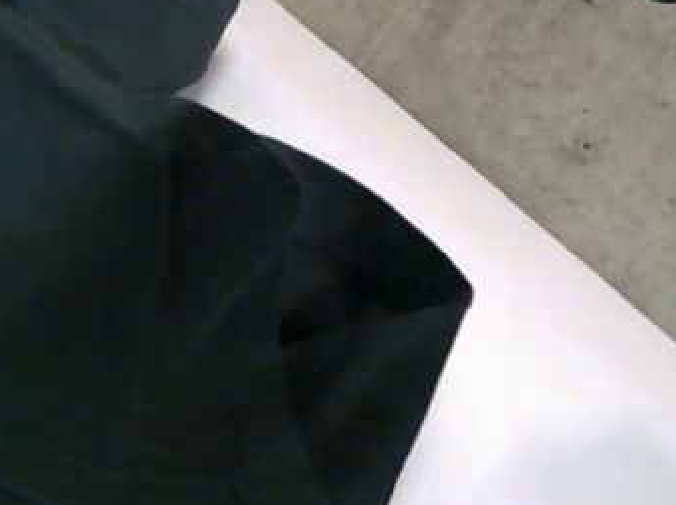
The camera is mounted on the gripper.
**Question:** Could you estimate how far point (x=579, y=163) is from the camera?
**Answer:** 26.3 inches

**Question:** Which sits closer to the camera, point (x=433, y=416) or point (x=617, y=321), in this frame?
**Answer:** point (x=433, y=416)

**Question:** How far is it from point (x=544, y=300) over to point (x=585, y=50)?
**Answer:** 9.3 inches

